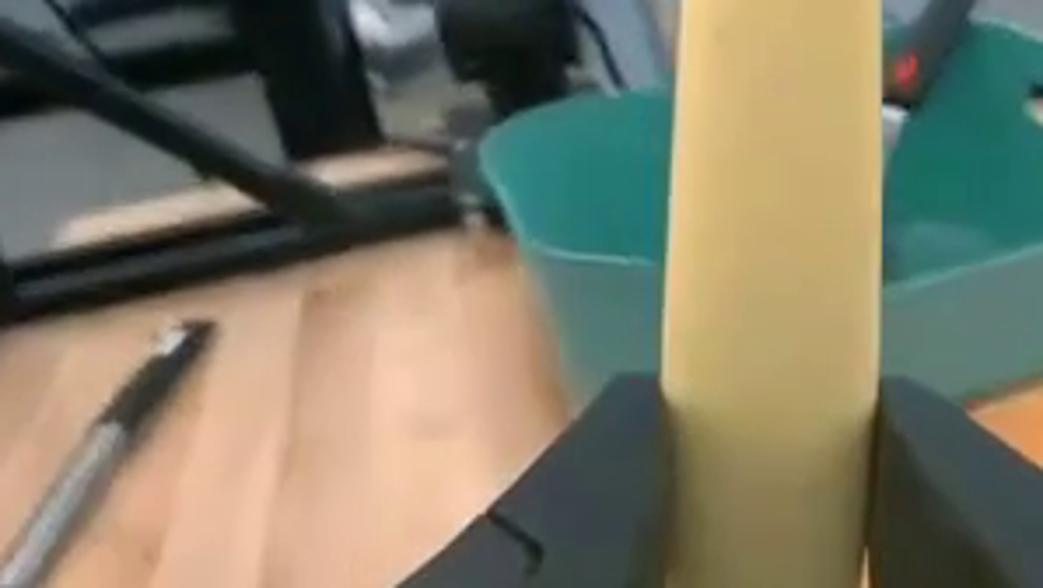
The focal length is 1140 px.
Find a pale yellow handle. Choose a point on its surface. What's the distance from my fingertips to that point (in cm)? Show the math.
Where the fingertips would meet: pixel (786, 423), depth ≈ 10.9 cm
Pale yellow handle: pixel (775, 159), depth ≈ 9.9 cm
Forward = object depth − fingertip depth = 9.9 − 10.9 = -1.0 cm
Right of the fingertips ≈ -0.2 cm
Down from the fingertips ≈ -2.5 cm
Total distance = √(forward² + right² + down²) = √((-1.0)² + (-0.2)² + (-2.5)²) = 2.7 cm
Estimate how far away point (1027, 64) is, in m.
0.56
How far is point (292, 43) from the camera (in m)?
1.12
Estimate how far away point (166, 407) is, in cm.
58.9
